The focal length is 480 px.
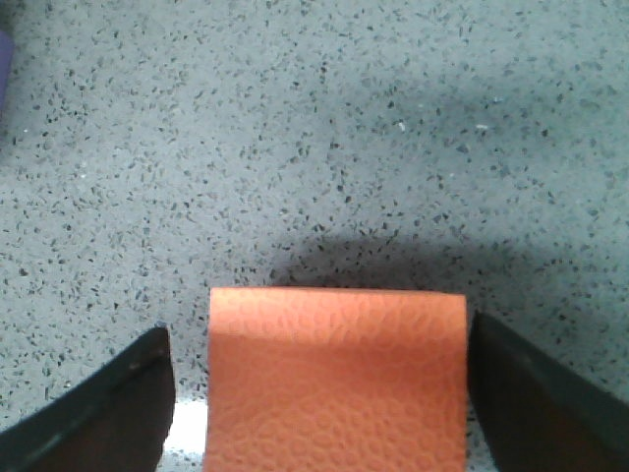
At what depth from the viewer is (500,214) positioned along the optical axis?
171 mm

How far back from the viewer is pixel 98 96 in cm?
19.4

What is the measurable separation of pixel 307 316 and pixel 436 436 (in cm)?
3.8

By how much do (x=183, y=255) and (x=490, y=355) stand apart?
0.12 meters

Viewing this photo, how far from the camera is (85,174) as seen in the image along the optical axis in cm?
19.0

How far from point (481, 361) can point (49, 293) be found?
157mm

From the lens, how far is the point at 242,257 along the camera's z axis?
179 millimetres

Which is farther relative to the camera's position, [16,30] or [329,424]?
[16,30]

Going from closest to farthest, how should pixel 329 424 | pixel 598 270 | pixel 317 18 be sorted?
pixel 329 424, pixel 598 270, pixel 317 18

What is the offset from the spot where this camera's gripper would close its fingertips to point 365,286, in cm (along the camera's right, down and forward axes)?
(1.6, -1.0, 5.6)

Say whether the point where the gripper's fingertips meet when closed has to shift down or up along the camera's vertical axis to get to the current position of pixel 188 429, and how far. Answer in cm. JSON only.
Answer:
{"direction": "down", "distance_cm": 4.0}

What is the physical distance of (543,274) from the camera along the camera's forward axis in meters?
0.17

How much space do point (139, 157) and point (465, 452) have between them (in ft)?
0.49

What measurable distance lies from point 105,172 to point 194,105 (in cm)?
4.3

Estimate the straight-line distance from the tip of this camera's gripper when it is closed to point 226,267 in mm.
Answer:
73

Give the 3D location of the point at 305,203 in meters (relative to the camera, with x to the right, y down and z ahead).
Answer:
(-0.002, -0.008, 0.179)

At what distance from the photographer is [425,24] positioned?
18.4 cm

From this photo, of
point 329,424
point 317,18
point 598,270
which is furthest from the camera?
point 317,18

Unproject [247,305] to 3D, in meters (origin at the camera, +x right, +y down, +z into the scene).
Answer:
(-0.015, 0.019, 0.112)

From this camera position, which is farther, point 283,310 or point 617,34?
point 617,34

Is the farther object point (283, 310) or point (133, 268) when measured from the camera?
point (133, 268)

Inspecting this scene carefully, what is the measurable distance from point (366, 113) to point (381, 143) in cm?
1.3

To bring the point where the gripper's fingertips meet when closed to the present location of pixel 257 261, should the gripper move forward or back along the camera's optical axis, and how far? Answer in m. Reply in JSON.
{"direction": "forward", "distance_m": 0.062}

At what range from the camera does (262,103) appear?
18.7 cm

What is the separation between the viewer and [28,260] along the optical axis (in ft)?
0.62

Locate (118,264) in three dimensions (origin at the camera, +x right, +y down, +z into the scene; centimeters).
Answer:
(-7.3, 1.5, 18.4)

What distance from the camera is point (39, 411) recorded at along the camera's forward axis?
0.08m
